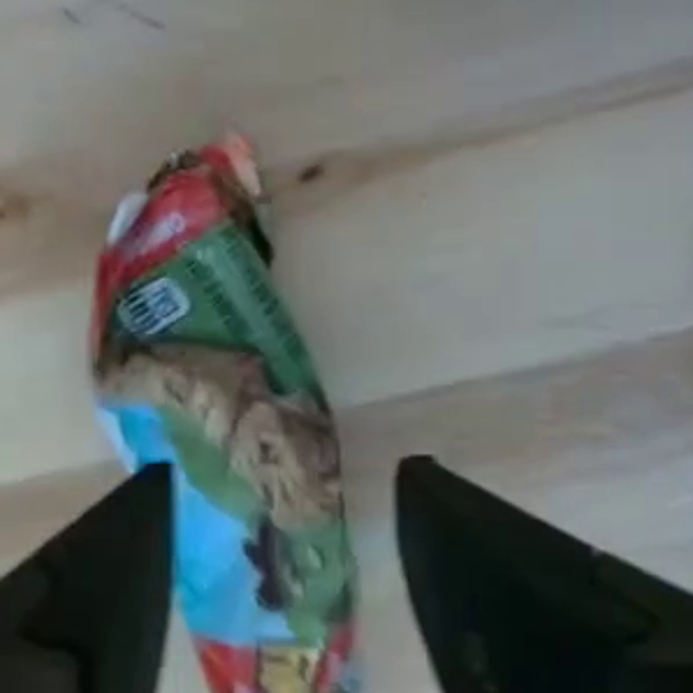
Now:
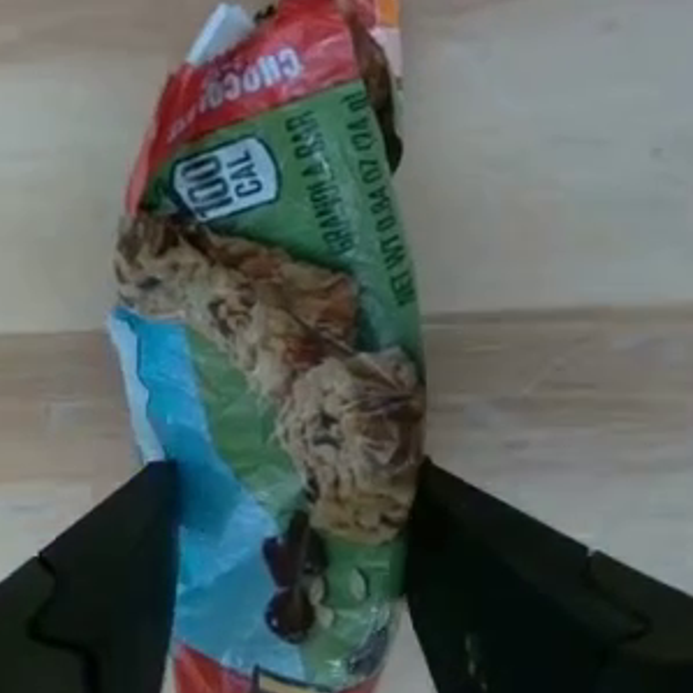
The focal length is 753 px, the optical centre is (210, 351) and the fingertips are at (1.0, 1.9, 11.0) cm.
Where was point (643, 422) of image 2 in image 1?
[525, 454]
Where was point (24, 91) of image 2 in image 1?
[27, 313]
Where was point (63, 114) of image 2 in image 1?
[59, 321]
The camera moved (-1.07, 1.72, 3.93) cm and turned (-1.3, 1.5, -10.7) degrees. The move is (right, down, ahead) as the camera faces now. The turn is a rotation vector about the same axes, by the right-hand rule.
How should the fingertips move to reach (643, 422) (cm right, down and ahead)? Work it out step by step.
Same point in image 1: (525, 454)
Lens distortion: small
With the camera's turn undone = (525, 454) rotated by (1.3, -1.5, 10.7) degrees = (479, 490)
Shift in x = 479 - 643 = -164 px
Pixels from centre = 479 - 210 = 269 px
Depth = (focal length * move right - pixels from centre * move ahead) / shift = (753 * (-1.07) - 269 * 3.93) / (-164) = (-805.71 - 1057.17) / (-164) = -1862.88 / (-164) = 11.4 cm
Right of the camera = (x - centre x) * depth / focal length = (643 - 210) * 11.4 / 753 = 6.6 cm
Down from the camera = (y - centre y) * depth / focal length = (422 - 351) * 11.4 / 753 = 1.1 cm
From the fingertips = (right, down, depth) - fingertips = (6.6, 1.1, 11.4) - (1.0, 1.9, 11.0) = (5.6, -0.8, 0.4) cm
Is that point where the fingertips would close? no
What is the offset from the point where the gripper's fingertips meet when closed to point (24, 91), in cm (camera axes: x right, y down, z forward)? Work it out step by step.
Same point in image 1: (27, 313)
Lens distortion: small
With the camera's turn undone = (27, 313) rotated by (1.3, -1.5, 10.7) degrees = (18, 260)
Shift in y = 260 - 91 = 169 px
Pixels from centre = 260 - 351 = -91 px
Depth = (focal length * move down - pixels from centre * move ahead) / shift = (753 * 1.72 - (-91) * 3.93) / 169 = (1295.16 - (-357.63)) / 169 = 1652.79 / 169 = 9.8 cm
Right of the camera = (x - centre x) * depth / focal length = (24 - 210) * 9.8 / 753 = -2.4 cm
Down from the camera = (y - centre y) * depth / focal length = (91 - 351) * 9.8 / 753 = -3.4 cm
From the fingertips = (right, down, depth) - fingertips = (-2.4, -3.4, 9.8) - (1.0, 1.9, 11.0) = (-3.4, -5.3, -1.2) cm
Is that point where the fingertips would close? no
